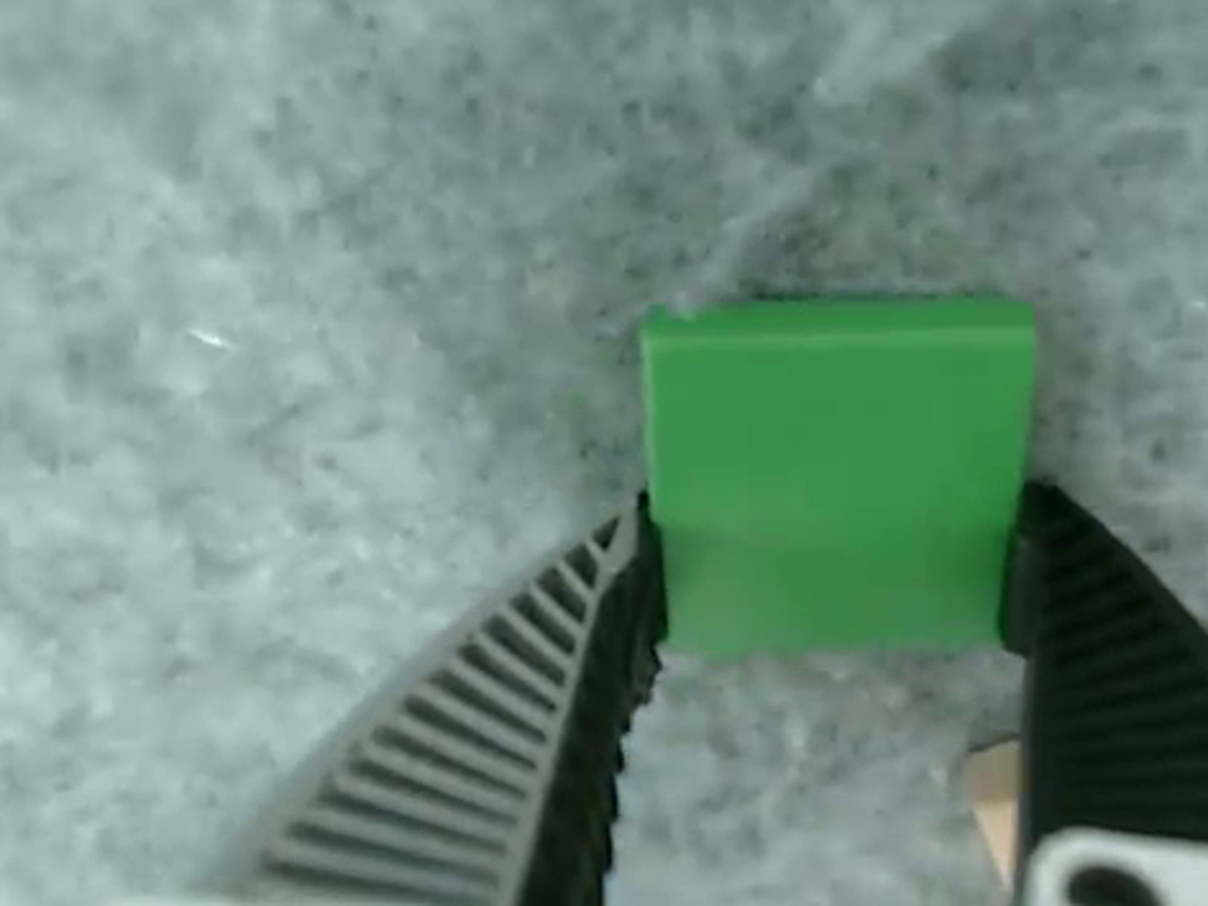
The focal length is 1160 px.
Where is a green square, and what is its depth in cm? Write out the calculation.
Location: (835, 446)
Edge pixels: (651, 480), (1022, 472)
Apparent size = √((1022 − 651)² + (480 − 472)²) = 371 px
Real size ≈ 3.5 cm
Depth = focal length × real size / apparent size = 1160 × 3.5 / 371 = 10.9 cm
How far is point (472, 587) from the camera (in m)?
0.126
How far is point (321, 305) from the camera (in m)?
0.113
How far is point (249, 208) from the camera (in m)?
0.109
